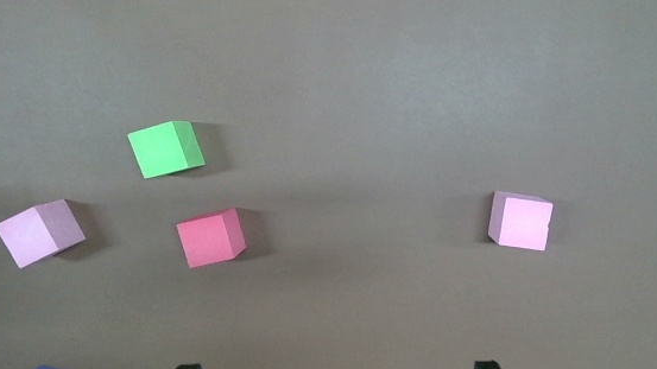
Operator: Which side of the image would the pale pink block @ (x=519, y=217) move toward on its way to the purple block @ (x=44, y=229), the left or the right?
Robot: left
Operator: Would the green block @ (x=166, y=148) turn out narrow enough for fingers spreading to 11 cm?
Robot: yep
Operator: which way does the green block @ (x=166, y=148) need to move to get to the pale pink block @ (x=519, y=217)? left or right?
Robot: right
